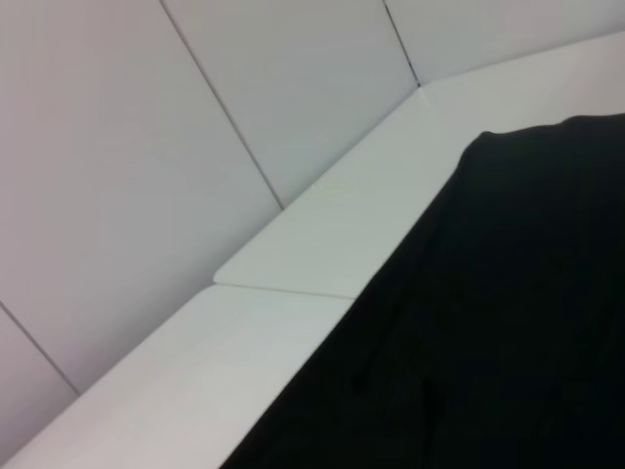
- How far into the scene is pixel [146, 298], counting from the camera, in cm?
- 81.3 cm.
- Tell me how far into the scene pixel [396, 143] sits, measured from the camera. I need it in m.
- 0.915 m.
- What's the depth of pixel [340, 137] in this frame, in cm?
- 99.7 cm.
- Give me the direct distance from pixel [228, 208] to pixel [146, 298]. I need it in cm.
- 17.3 cm.
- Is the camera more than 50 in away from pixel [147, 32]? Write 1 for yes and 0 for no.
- 0
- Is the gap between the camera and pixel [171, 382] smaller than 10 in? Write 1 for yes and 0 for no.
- 0
